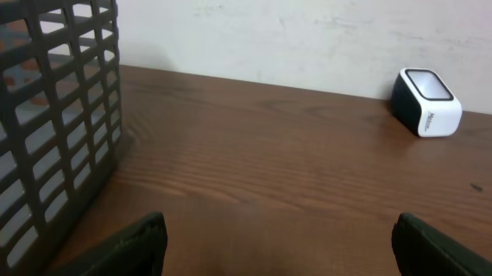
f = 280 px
Is the basket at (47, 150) right of the gripper or left of it? Left
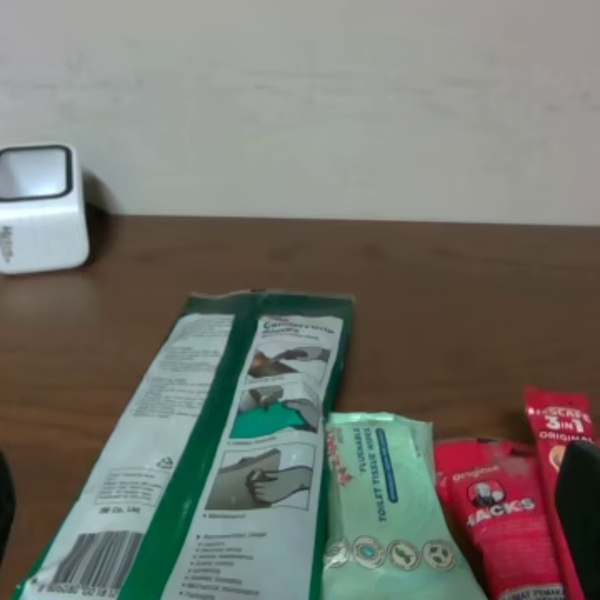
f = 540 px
Is the package at (190, 525) right of the gripper or left of it? Left
